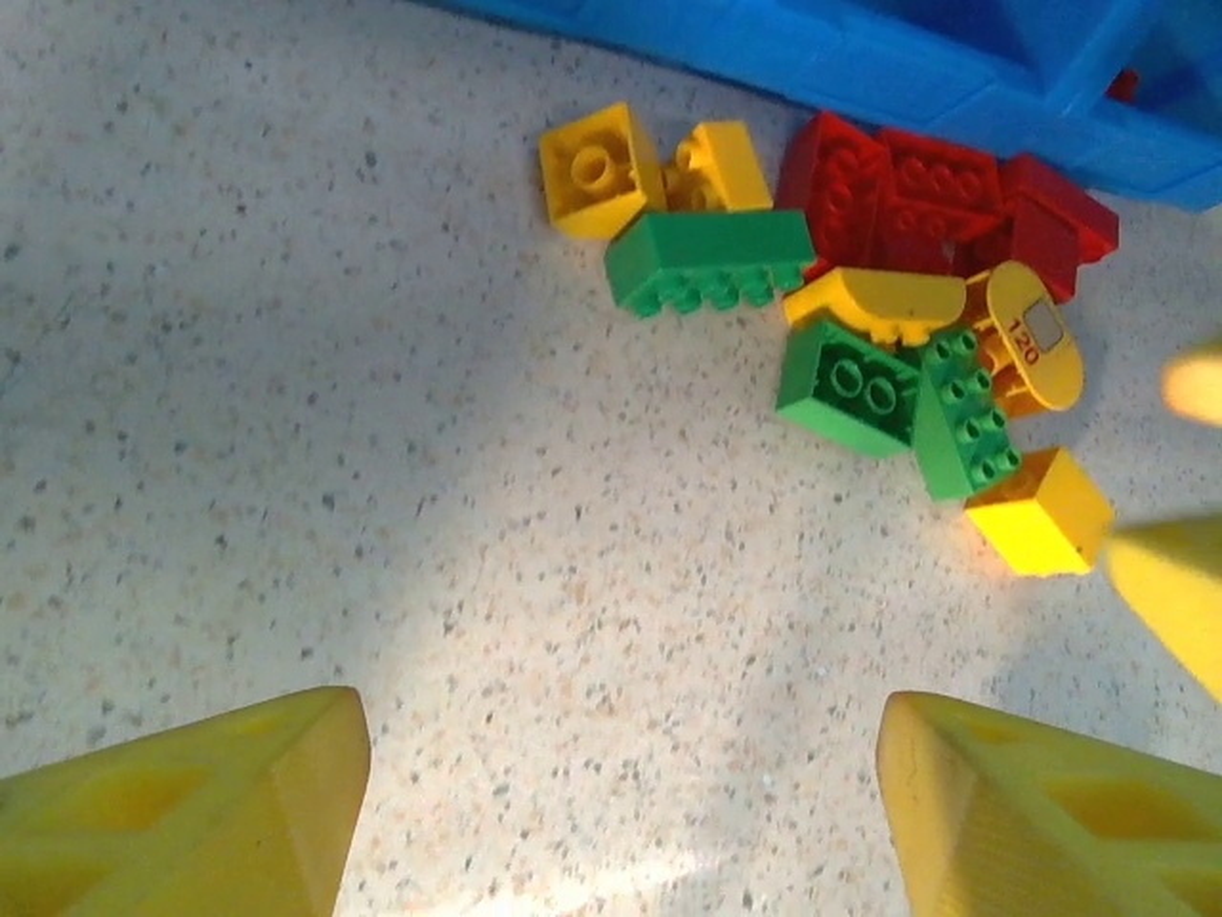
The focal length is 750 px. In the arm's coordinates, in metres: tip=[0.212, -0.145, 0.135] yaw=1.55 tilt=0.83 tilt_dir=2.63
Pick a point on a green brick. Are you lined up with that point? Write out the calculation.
Green brick: pixel (680, 262)
Where the gripper would land if it went straight down: (418, 679)
Error right in the picture ≈ 0.064 m
Error up in the picture ≈ 0.122 m
Picture right, in the arm's axes = (cos(yaw), sin(yaw)) = (cos(1.55), sin(1.55)) = (0.021, 1.000)
Picture up, in the arm's axes = (-sin(yaw), cos(yaw)) = (-1.000, 0.021)
Move = error right × picture right + error up × picture up = 0.064 × (0.021, 1.000) + 0.122 × (-1.000, 0.021) = (-0.121, 0.067) m
New position = tip + move = (0.212, -0.145) + (-0.121, 0.067) = (0.091, -0.078) m
Distance to move = √((-0.121)² + 0.067²) = 0.138 m
Lined up (within 0.02 m)? 0.138 ≥ 0.02, so no
